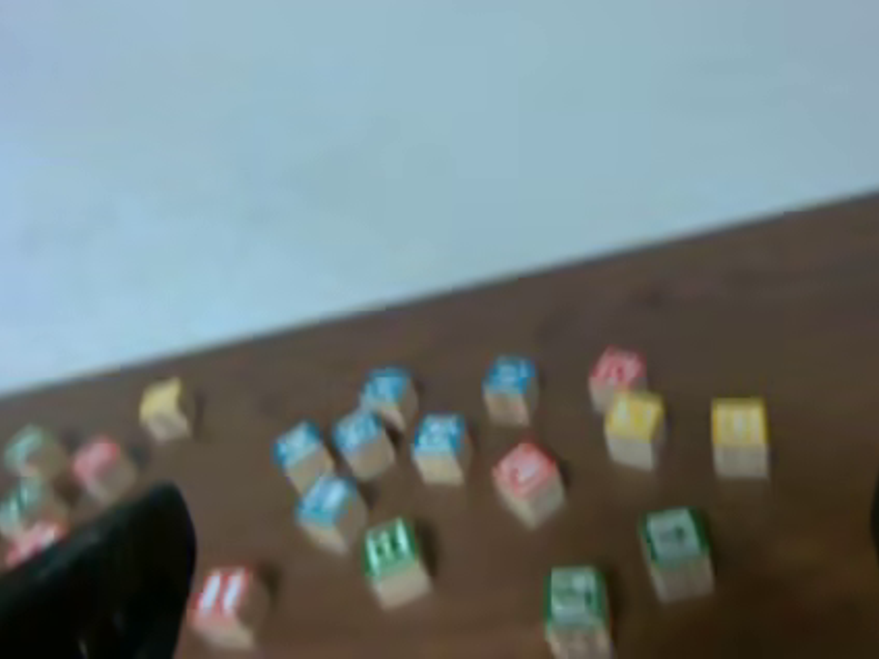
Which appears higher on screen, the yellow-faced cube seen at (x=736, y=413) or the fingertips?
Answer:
the yellow-faced cube seen at (x=736, y=413)
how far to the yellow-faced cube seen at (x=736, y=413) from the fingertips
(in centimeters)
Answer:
34.3
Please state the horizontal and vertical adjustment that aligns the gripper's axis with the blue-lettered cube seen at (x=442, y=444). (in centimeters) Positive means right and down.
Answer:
-4.7, 20.9
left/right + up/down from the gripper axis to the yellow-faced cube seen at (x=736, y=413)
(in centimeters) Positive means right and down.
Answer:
13.5, 16.9
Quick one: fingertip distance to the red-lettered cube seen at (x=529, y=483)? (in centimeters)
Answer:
31.8
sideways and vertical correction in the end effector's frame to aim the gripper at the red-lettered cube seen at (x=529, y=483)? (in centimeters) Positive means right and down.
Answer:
0.9, 20.5
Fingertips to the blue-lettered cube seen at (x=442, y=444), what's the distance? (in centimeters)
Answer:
35.6
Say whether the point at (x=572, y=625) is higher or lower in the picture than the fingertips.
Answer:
lower
